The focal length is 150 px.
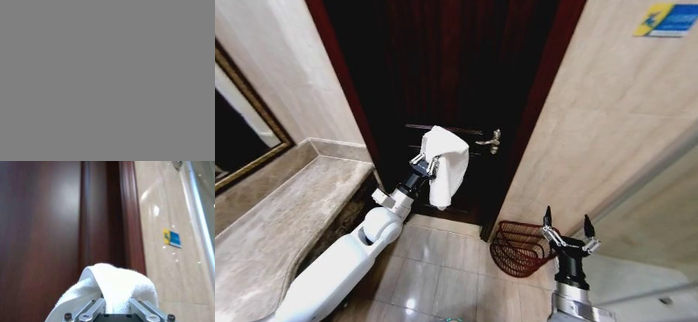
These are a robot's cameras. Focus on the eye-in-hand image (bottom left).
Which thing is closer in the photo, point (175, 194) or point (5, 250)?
point (5, 250)

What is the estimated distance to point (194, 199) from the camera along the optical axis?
97.9 cm

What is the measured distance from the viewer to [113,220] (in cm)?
67.7

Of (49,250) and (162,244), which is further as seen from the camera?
(162,244)

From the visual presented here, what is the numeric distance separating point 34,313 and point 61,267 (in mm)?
133

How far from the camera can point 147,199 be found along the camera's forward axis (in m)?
0.738

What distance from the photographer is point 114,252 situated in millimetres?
631

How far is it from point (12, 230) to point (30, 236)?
0.051 metres

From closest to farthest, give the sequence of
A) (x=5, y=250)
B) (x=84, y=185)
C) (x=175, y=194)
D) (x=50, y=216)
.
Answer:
(x=5, y=250) → (x=50, y=216) → (x=84, y=185) → (x=175, y=194)

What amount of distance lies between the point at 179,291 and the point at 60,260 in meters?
0.496

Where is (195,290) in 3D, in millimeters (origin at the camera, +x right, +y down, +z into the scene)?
(408, 171, 710)

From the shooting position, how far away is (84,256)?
1.891ft

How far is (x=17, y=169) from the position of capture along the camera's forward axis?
55.0cm

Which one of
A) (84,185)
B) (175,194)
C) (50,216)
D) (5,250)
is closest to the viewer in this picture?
(5,250)

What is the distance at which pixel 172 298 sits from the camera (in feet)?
2.022

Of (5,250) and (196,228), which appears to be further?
(196,228)

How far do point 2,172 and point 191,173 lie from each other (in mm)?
1025

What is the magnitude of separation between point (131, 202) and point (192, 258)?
397 mm

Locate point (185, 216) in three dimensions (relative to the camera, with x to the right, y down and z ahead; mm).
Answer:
(437, -107, 869)

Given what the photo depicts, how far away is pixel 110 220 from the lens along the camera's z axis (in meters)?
0.679

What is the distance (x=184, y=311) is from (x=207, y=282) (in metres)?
0.248

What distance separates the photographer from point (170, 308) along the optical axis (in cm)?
59.2

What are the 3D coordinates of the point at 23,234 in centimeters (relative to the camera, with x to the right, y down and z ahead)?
(-26.8, -1.8, 49.3)
